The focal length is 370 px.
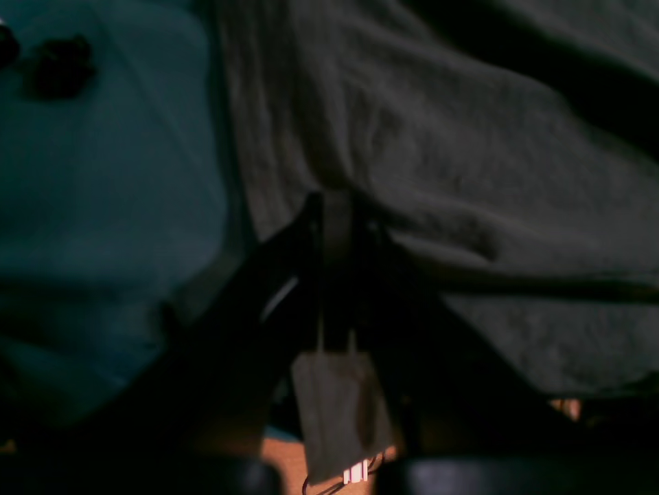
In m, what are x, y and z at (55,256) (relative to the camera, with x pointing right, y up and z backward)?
(-0.114, -0.004, -0.156)

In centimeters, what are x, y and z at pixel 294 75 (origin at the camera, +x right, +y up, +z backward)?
(-1.6, 7.9, -17.4)

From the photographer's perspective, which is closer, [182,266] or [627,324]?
[182,266]

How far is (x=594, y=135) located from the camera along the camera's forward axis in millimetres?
200

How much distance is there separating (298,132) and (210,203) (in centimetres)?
5.1

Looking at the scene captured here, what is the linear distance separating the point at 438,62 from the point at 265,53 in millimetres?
85

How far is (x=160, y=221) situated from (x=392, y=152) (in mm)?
111

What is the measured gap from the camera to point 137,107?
162mm

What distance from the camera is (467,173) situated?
0.188 meters

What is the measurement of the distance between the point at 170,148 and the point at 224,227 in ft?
0.134

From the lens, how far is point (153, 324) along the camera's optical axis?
0.533 feet

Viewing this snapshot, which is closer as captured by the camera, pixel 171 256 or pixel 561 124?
pixel 171 256

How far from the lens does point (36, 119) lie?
0.511 ft

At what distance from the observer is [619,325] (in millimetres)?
203

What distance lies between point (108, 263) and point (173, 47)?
9.8cm

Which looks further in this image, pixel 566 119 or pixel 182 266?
pixel 566 119

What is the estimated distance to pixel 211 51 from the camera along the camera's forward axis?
6.61 inches

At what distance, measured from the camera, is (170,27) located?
16.5 centimetres

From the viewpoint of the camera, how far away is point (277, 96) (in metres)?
0.172

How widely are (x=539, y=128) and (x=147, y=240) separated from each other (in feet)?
0.662

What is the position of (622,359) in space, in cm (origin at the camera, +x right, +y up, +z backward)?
(16.5, -6.3, -20.3)
